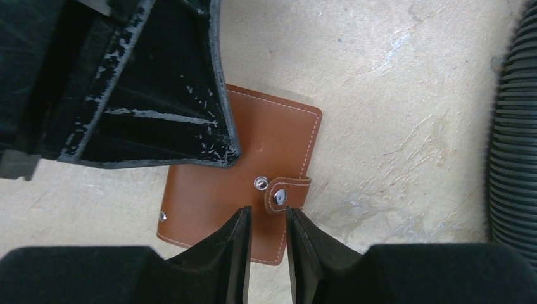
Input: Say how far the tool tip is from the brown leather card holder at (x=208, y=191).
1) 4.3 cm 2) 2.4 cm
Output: 1)
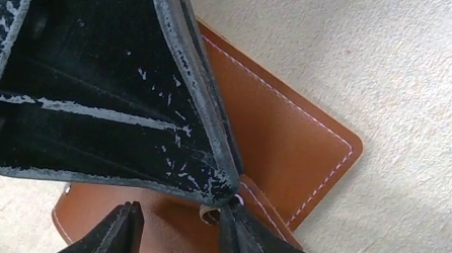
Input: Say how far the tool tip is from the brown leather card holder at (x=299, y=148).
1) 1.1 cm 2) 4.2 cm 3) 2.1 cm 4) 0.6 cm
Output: 2)
